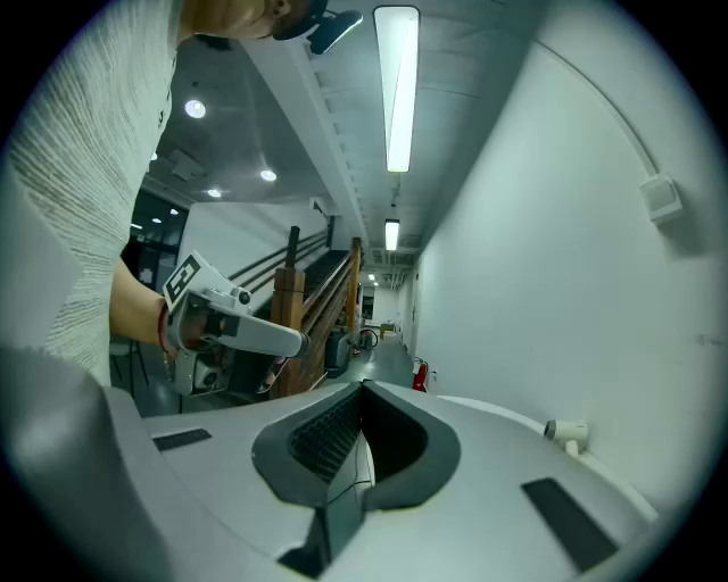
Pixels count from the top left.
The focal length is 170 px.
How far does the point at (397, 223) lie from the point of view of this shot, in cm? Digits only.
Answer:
220.4
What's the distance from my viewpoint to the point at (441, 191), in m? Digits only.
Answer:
1.834
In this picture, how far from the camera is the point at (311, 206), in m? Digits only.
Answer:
3.408
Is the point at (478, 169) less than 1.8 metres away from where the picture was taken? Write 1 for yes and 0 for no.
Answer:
1
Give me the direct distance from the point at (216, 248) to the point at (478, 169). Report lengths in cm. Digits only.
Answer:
274.3
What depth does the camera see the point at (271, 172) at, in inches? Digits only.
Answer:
78.2
